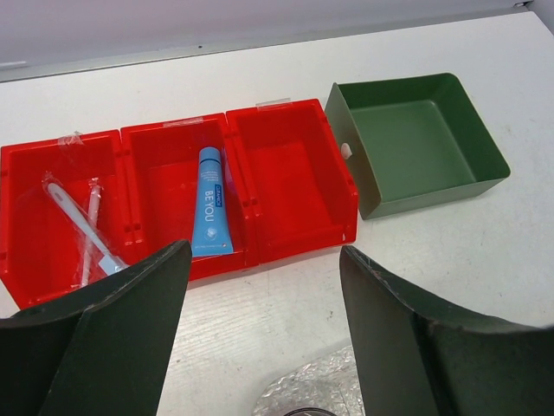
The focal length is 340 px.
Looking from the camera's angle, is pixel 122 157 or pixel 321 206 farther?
pixel 321 206

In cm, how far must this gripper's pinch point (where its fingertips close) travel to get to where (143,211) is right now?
24.8

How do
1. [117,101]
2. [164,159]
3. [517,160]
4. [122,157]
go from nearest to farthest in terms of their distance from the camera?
1. [122,157]
2. [164,159]
3. [117,101]
4. [517,160]

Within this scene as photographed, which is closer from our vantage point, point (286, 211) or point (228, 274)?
point (228, 274)

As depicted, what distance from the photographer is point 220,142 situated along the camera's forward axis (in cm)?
41.9

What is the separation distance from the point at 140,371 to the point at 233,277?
30.8cm

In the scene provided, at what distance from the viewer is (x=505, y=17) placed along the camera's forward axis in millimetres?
668

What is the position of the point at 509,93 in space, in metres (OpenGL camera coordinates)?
(0.406, 0.205, -0.583)

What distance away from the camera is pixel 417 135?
519mm

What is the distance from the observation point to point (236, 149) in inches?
15.09

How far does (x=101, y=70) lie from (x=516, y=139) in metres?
0.657

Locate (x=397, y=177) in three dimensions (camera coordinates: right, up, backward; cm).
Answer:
(17.5, 4.9, -48.5)

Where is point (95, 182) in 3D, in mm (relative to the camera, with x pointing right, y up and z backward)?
(-222, 36, -417)

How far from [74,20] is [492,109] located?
2.159ft

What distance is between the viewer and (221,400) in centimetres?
35.2

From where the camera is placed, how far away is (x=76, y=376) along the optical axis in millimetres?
67

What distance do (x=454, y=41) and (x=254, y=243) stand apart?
0.557 metres

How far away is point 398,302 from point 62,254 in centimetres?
41.0

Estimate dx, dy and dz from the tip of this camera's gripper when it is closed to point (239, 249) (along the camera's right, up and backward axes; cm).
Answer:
(-3.5, -2.4, -22.7)

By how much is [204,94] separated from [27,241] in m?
0.302

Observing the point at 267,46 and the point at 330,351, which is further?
the point at 267,46

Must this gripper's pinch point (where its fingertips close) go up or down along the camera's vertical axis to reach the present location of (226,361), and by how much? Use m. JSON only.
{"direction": "down", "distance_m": 0.145}

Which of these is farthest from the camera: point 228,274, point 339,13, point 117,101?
point 339,13

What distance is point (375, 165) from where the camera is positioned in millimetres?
488

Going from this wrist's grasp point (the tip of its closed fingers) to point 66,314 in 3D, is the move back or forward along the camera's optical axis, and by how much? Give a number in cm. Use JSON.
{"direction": "back", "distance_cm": 7.9}

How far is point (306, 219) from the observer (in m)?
0.443

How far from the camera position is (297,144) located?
481 millimetres
